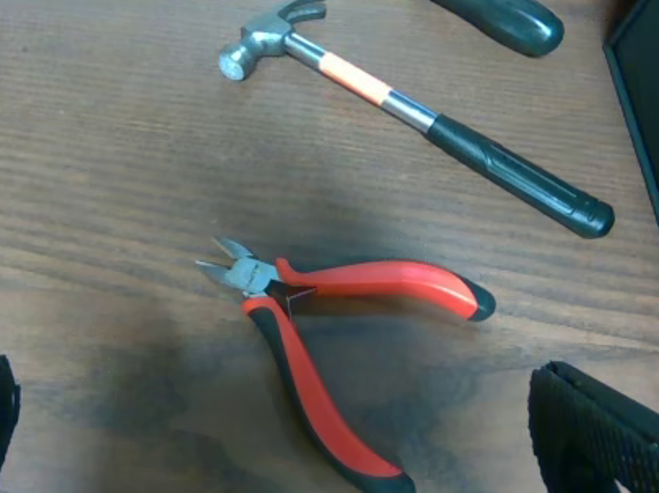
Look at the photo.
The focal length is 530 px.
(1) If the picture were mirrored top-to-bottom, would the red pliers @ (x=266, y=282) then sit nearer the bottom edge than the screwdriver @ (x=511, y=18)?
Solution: No.
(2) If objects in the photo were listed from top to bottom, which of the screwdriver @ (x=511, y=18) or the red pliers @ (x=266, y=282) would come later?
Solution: The red pliers.
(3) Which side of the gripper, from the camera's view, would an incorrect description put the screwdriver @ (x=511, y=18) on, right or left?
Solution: Left.
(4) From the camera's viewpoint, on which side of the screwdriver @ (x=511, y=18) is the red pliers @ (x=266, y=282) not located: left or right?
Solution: Right.
